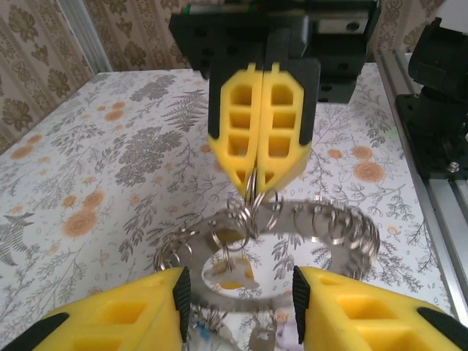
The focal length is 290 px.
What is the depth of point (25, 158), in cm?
52.0
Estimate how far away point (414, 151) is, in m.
0.394
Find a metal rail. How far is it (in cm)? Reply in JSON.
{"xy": [442, 197], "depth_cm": 34.3}
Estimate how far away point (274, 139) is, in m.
0.136
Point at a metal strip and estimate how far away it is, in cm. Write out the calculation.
Position in the image: (82, 23)
Edges: (77, 39), (95, 30)
Span in pixels = √((95 − 77)² + (39 − 30)²) = 20 px
Actual span ≈ 5.4 cm
Distance = focal length × actual span ÷ span in pixels = 290 × 5.4 ÷ 20 = 78.3 cm
